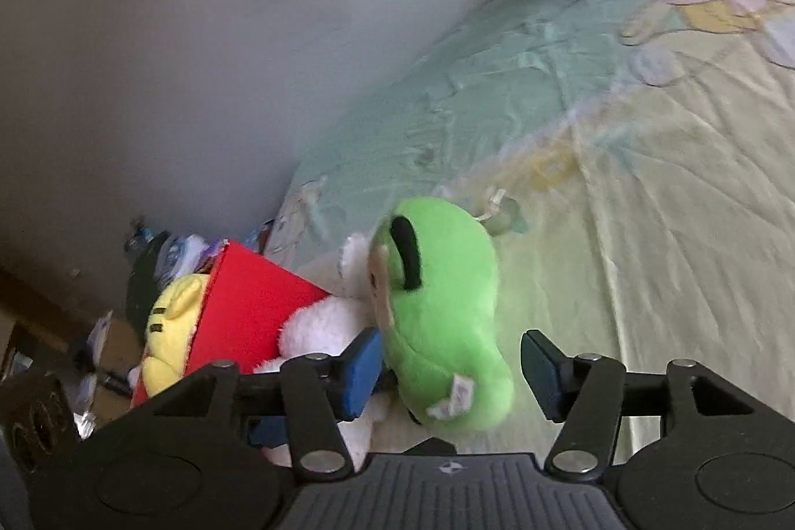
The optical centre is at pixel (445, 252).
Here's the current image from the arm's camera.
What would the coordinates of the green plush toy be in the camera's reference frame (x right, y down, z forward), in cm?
(-0.9, 1.2, 20.4)
